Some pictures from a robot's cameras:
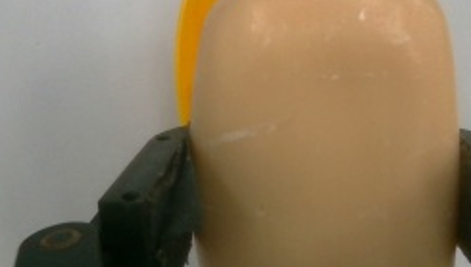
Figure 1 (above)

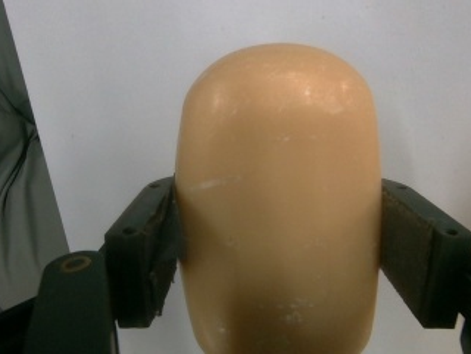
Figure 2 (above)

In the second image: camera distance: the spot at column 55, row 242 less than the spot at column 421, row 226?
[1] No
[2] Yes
1
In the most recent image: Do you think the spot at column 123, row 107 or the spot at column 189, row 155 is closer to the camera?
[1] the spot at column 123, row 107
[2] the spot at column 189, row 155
2
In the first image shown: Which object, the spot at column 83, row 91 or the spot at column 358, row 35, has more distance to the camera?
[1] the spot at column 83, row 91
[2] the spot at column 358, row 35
1
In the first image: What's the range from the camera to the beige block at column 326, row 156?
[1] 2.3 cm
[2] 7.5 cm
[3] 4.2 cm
2
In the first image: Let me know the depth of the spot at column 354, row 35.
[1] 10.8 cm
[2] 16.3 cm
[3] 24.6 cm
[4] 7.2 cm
4
